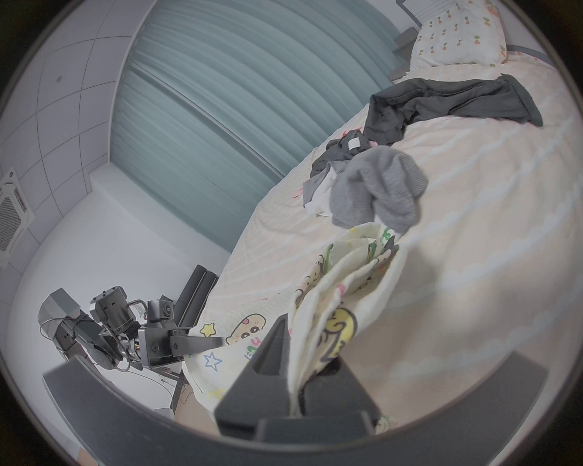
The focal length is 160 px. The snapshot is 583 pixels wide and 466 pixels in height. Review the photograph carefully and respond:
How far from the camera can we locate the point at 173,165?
1.557 m

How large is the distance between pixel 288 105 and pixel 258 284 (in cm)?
137.7

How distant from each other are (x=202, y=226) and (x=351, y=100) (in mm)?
2418

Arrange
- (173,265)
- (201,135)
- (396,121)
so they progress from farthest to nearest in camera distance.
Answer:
(173,265) → (201,135) → (396,121)

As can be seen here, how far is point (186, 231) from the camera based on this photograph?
7.071 ft

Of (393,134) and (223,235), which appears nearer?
(393,134)

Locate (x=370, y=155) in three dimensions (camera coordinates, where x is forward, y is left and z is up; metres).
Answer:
(0.203, -0.119, 0.115)

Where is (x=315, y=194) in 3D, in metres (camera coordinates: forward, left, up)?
(0.388, -0.062, 0.097)

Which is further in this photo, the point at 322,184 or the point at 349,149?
the point at 322,184

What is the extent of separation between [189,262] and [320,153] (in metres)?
2.312

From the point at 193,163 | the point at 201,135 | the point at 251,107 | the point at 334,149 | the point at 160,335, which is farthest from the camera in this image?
the point at 193,163

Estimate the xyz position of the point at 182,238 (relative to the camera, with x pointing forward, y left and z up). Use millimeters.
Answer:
(2081, 1639, -68)

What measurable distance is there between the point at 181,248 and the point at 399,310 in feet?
8.393

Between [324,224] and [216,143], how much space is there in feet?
5.191

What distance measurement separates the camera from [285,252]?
0.442m

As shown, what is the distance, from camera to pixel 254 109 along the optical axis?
3.703 feet

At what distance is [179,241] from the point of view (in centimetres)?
203.1

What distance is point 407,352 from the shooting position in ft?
0.348

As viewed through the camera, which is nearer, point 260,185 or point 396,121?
point 396,121

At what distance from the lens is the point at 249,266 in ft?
2.046

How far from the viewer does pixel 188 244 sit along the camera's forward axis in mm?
2110

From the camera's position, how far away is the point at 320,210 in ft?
1.275

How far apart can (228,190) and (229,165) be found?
1.038 feet
